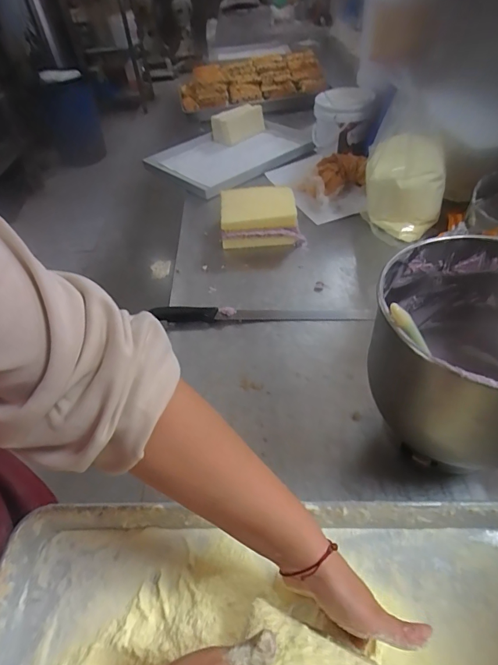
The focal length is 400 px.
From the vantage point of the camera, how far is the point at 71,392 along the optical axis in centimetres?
27.3

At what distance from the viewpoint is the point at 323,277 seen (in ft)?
2.398

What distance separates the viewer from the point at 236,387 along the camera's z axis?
587 millimetres

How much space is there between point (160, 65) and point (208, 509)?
2.533 meters

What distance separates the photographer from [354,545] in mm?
440

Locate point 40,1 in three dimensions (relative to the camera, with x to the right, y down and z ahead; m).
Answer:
(-0.895, -1.419, 1.723)

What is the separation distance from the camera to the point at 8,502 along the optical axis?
48.7 cm

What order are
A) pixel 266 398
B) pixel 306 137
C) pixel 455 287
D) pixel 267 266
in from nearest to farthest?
pixel 455 287
pixel 266 398
pixel 267 266
pixel 306 137

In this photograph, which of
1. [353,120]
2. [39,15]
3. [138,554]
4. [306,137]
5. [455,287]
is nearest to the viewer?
[138,554]

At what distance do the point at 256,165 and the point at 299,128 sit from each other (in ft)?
0.461

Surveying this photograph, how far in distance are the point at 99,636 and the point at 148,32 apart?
2.531 m

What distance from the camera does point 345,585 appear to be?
0.311 m

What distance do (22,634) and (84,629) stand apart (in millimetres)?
59

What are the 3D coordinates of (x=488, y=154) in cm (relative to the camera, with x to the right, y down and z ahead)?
(44.9, -33.4, 75.1)

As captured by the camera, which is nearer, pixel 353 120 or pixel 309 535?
pixel 309 535

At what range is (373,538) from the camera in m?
0.438

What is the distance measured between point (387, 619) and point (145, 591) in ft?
0.798

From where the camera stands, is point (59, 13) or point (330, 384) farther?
point (59, 13)

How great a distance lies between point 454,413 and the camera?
362mm

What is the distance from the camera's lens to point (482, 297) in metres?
0.493

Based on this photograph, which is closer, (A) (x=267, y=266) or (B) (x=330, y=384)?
(B) (x=330, y=384)

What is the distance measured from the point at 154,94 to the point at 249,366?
2237mm

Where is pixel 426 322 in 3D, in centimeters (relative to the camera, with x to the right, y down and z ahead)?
(23.8, -1.3, 54.0)
